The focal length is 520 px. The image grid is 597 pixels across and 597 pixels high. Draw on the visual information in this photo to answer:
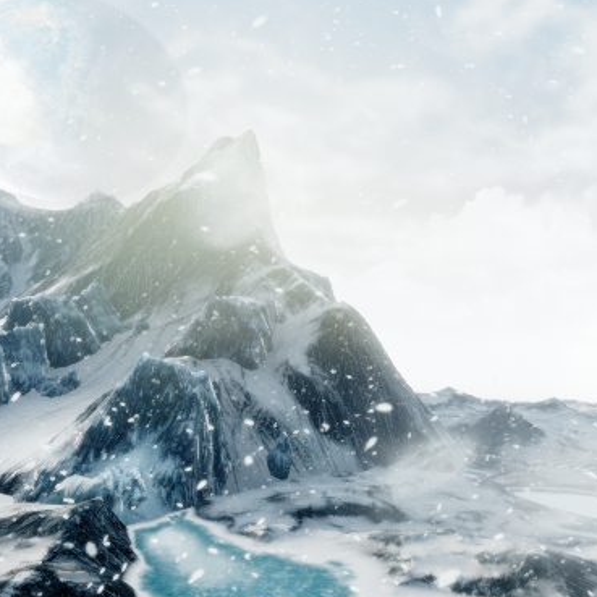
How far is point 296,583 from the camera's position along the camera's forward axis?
1678 centimetres

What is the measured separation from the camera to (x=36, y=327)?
128ft

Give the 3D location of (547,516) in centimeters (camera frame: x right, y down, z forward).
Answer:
(1128, 967, 2345)

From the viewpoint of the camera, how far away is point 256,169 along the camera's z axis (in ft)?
207

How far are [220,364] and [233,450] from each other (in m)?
6.66

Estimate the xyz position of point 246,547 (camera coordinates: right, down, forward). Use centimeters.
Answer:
(-154, 824, 1936)

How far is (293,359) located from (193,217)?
24.6m

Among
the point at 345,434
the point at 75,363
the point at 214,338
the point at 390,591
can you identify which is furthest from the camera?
the point at 75,363

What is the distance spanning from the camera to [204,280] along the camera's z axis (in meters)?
48.6

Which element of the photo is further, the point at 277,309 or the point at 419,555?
the point at 277,309

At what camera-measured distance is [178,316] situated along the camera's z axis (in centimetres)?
4432

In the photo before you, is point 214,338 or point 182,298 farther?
point 182,298

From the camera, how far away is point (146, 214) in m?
53.6

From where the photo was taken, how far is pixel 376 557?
18015 millimetres

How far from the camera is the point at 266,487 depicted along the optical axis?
26.9 metres

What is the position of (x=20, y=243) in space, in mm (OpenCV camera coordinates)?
(-41081, -9055, 84372)

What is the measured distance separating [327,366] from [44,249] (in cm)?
6240

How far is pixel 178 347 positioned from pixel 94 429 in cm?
957

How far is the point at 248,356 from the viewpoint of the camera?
3505cm

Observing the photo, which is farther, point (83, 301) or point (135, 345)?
point (83, 301)

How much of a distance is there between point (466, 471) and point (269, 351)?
604 inches

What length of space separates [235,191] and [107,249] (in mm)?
14290

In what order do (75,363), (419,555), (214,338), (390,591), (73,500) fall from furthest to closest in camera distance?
(75,363)
(214,338)
(73,500)
(419,555)
(390,591)
